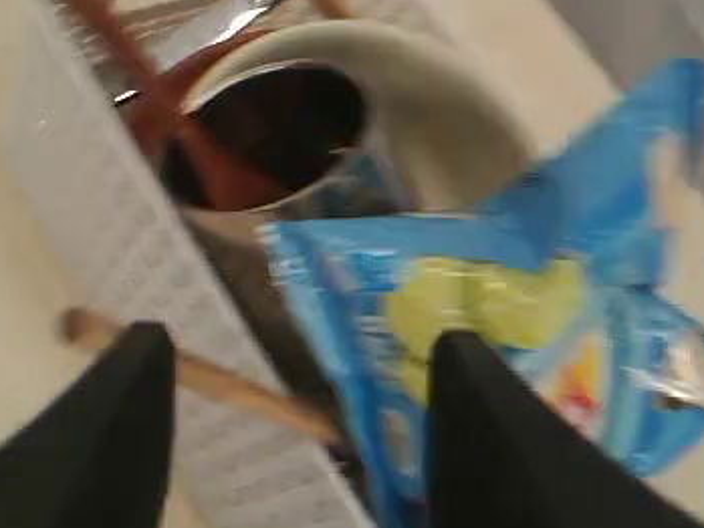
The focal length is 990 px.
**The surface at (113, 414) nearer to the lens than the surface at (491, 53)?**
yes

**The surface at (337, 172) nearer to the lens than the surface at (466, 466)?**
no

**The surface at (479, 349) nearer to the lens than the surface at (515, 289)?**
yes

**Estimate how far from the lens the surface at (650, 127) is. (in centimetres) A rough figure will do. Answer in a sentence.**
It's about 25 centimeters away.

**Tell me how far it is between the surface at (479, 349) and the surface at (515, 289). (in centimetres) A rough figure will do. Tell me briefly.**
roughly 12 centimeters

**If you measured straight from the surface at (650, 127) to the surface at (491, 53) with a ruler, what would you get? (in centimetres) A rough figure will do. Tell me briefly.**
Best guess: 26 centimeters.

**Any idea how far the surface at (466, 466) is from the surface at (337, 172)? (in centimetres) A rough figure will do. Tell me briefly.**
Roughly 17 centimeters.

